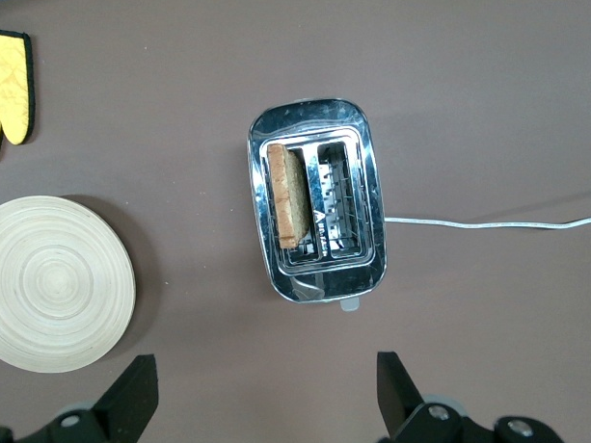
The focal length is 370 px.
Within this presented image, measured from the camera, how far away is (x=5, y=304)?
629 millimetres

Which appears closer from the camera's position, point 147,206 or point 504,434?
point 504,434

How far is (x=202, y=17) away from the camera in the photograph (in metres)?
0.613

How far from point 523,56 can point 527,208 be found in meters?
0.249

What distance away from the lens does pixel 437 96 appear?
0.615 m

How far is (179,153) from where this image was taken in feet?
2.068

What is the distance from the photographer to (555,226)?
24.61 inches

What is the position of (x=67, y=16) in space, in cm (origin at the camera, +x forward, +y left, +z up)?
(61.6, 37.9, 34.2)

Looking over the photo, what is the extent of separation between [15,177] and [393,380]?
0.742m

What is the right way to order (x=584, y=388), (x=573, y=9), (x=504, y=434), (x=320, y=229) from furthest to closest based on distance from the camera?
(x=584, y=388)
(x=573, y=9)
(x=320, y=229)
(x=504, y=434)

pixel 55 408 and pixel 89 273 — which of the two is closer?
pixel 89 273

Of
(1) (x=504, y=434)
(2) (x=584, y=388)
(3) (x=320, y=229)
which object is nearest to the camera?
(1) (x=504, y=434)

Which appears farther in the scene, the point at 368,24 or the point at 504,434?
the point at 368,24

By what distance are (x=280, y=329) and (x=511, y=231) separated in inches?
16.89

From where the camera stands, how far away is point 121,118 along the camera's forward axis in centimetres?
62.7

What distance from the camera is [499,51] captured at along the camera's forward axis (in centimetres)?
60.8

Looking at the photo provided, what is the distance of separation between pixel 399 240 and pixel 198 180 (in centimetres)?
35.7

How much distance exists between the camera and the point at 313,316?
647mm

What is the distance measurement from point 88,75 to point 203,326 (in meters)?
0.473

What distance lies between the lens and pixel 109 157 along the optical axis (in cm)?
63.3

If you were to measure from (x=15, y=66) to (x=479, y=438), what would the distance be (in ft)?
2.589

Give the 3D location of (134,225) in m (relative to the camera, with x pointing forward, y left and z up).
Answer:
(0.642, 0.279, -0.008)

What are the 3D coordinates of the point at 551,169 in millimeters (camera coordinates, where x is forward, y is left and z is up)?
(620, -428, 88)
